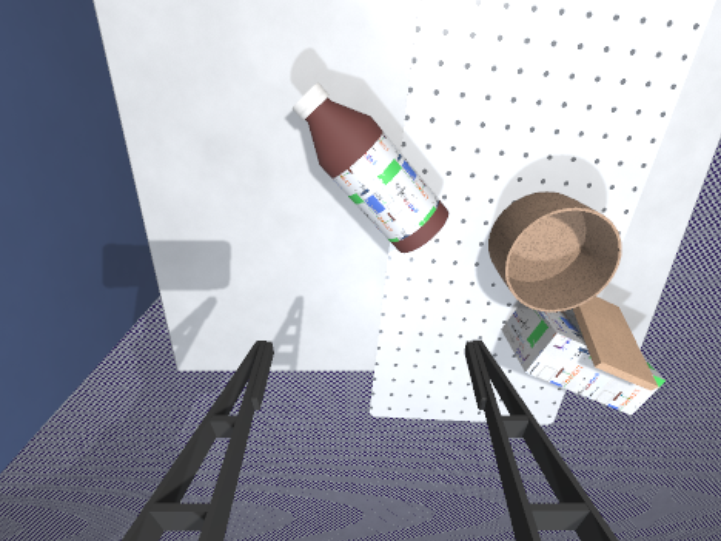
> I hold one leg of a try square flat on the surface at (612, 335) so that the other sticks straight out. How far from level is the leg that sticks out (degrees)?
Around 18 deg
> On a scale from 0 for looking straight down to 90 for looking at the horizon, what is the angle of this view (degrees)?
Around 27 deg
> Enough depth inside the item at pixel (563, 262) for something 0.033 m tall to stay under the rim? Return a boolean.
True
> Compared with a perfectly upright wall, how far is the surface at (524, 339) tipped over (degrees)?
Around 0 deg
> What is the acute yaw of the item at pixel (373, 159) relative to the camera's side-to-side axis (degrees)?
Around 48 deg
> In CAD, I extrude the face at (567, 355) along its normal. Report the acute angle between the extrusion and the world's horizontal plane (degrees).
Around 90 deg
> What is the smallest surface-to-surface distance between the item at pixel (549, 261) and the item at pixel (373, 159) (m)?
Around 0.059 m
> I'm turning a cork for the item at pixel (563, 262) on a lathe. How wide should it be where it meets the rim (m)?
Around 0.100 m
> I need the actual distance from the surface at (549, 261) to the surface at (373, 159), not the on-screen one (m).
Around 0.229 m
